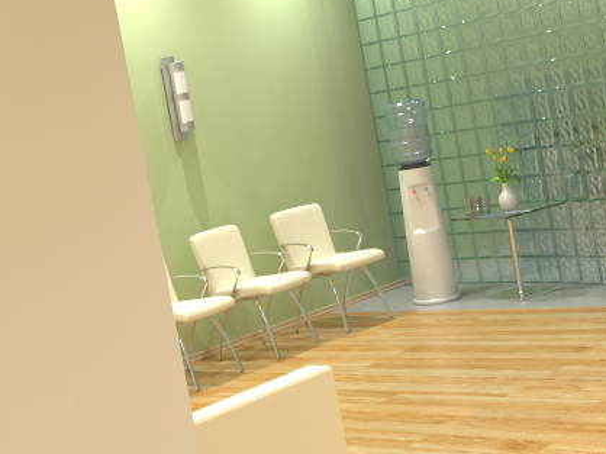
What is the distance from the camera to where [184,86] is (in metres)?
8.88

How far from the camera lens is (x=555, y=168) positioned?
9.39 m

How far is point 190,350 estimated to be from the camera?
862 cm

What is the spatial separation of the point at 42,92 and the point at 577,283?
22.7 feet

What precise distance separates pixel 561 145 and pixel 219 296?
2753 mm

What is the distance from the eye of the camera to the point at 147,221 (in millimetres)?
3303

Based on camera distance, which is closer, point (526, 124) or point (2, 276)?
point (2, 276)

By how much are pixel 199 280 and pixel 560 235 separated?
264cm

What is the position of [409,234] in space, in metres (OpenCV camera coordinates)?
(0.78, 0.05, 9.64)

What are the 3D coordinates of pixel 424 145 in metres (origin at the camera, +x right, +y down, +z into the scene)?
(0.88, -0.59, 9.54)

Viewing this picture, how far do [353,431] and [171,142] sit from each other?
126 inches

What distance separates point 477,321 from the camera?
869cm

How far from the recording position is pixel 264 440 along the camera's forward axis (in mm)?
4175

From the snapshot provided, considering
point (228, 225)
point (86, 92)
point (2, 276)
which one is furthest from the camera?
point (228, 225)

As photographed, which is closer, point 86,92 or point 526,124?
point 86,92

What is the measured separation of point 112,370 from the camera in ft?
10.4

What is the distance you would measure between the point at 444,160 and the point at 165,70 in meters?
2.50

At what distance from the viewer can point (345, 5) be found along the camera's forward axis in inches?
412

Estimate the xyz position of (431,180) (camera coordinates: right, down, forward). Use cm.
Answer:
(94, -34, 959)

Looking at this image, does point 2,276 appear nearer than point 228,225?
Yes

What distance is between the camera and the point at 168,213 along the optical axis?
8873 mm

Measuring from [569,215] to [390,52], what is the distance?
203cm

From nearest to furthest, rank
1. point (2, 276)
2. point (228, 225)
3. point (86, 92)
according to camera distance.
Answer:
point (2, 276)
point (86, 92)
point (228, 225)
